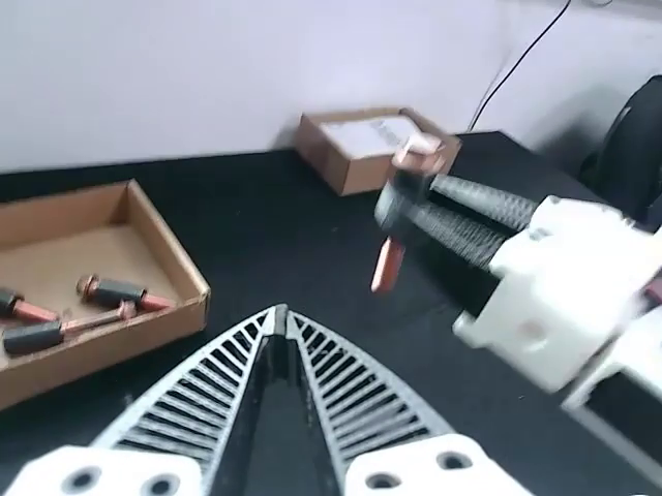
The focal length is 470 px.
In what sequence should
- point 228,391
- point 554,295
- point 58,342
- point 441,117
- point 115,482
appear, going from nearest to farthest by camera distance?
point 115,482, point 228,391, point 554,295, point 58,342, point 441,117

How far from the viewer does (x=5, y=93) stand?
49.5cm

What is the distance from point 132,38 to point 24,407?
0.403 m

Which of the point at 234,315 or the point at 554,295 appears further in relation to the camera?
the point at 234,315

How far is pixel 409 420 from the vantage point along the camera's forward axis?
89mm

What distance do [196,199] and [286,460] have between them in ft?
1.187

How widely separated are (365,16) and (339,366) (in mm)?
654

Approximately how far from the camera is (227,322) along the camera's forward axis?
41.2cm

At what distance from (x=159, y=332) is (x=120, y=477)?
0.327 meters

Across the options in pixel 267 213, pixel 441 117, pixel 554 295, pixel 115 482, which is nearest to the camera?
pixel 115 482

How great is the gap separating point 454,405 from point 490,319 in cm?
21.8

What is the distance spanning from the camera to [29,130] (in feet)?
1.737

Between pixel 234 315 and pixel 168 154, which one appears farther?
pixel 168 154

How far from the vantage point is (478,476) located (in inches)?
2.88

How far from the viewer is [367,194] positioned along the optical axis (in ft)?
2.139

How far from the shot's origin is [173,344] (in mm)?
385

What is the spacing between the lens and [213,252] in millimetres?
496

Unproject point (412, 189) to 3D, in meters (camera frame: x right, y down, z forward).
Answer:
(0.036, -0.025, 0.213)

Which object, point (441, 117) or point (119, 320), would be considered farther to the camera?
point (441, 117)

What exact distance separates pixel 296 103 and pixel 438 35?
0.264m

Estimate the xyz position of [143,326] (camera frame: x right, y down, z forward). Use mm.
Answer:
(-148, 63, 365)

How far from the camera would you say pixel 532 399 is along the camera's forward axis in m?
0.381

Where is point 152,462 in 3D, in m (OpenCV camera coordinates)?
(-0.028, 0.034, 0.073)
